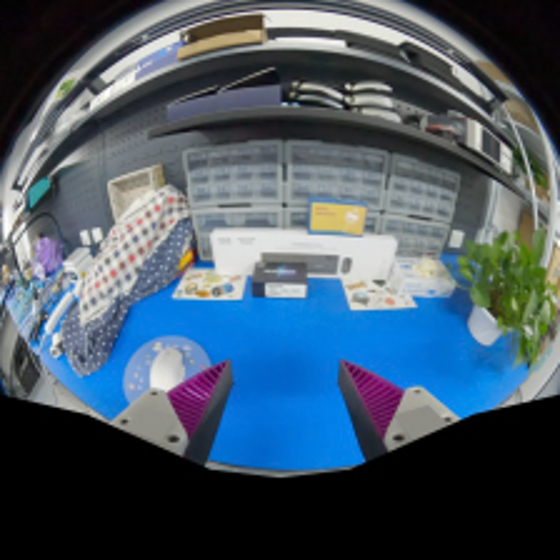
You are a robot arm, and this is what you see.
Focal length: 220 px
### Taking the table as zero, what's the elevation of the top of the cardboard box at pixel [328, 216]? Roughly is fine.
About 23 centimeters

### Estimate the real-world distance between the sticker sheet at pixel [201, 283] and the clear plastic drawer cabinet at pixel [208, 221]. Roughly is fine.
About 19 centimeters

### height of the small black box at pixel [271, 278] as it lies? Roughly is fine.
About 5 centimeters

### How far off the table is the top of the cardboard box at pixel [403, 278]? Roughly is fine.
About 7 centimeters

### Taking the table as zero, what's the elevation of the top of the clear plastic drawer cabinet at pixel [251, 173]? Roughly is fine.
About 37 centimeters

